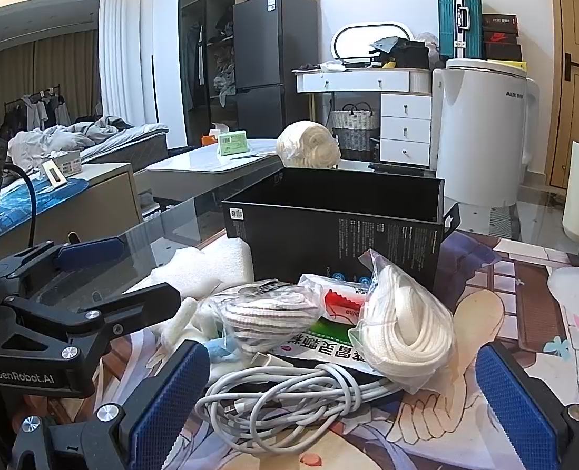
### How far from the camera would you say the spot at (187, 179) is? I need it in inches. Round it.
The depth of the spot at (187, 179) is 48 in.

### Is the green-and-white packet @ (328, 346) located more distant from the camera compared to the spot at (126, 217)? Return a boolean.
False

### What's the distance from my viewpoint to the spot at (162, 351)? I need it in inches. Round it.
The spot at (162, 351) sits 8 in from the camera.

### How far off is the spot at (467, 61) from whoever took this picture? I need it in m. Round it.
The range from the camera to the spot at (467, 61) is 0.36 m.

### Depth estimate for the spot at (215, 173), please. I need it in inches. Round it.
The spot at (215, 173) appears at a camera distance of 44 in.

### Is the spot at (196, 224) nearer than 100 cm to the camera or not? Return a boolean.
True

